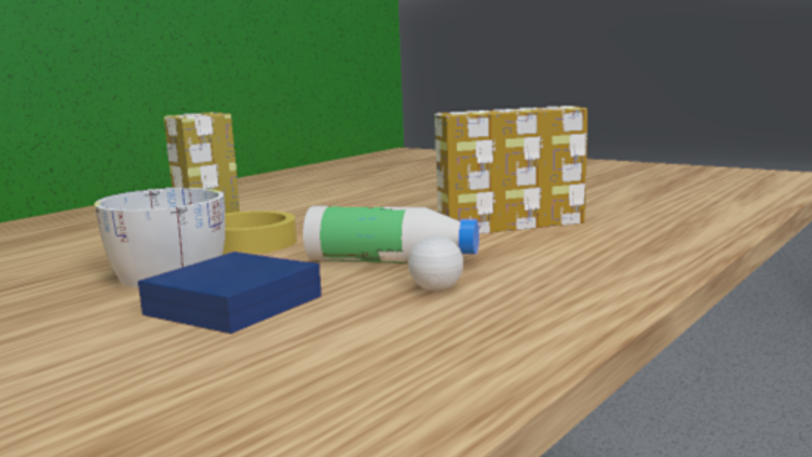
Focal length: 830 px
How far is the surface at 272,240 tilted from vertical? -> 0°
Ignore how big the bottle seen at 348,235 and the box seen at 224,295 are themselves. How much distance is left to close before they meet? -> 6.5 cm
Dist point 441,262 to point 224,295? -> 16.1 cm
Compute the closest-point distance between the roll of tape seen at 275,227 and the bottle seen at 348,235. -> 4.6 cm
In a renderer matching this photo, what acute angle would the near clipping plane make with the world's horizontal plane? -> 78°
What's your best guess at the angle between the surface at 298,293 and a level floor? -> 90°
